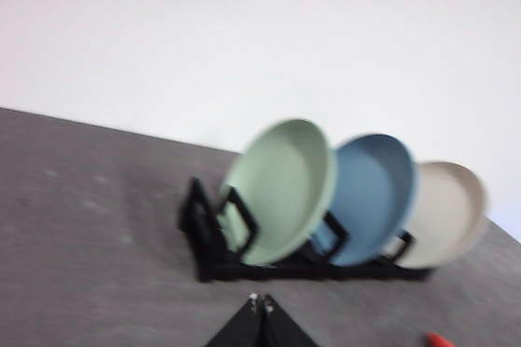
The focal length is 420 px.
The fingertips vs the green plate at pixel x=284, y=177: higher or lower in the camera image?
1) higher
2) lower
2
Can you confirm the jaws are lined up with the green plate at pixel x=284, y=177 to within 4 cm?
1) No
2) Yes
1
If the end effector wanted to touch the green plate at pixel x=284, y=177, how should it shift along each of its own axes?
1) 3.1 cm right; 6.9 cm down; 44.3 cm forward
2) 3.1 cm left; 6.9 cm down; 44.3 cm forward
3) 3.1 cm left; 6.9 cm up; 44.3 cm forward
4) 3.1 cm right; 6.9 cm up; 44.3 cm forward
1
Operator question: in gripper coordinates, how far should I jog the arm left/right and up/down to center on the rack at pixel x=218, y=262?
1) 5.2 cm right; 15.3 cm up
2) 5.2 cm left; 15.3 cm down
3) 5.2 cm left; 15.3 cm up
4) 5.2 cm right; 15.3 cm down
2
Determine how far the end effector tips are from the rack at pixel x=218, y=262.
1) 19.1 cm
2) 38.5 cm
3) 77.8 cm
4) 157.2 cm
2
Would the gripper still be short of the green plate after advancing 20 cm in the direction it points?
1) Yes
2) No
1
